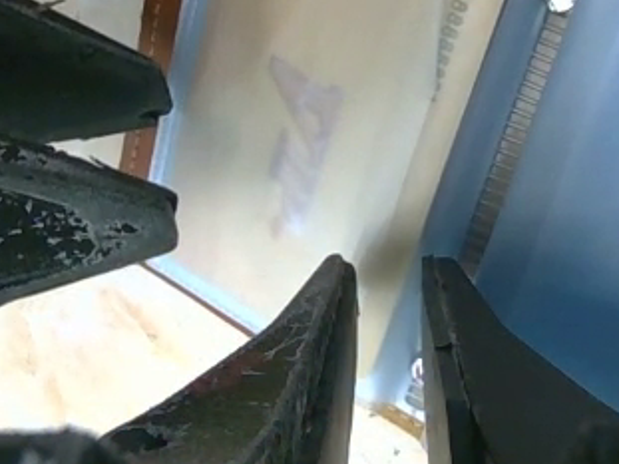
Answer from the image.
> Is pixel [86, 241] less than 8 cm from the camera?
No.
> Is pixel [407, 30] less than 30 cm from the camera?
Yes.
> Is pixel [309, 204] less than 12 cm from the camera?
No.
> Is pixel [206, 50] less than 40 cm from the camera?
Yes.
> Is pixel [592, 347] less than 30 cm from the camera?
Yes.
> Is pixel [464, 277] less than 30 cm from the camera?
Yes.
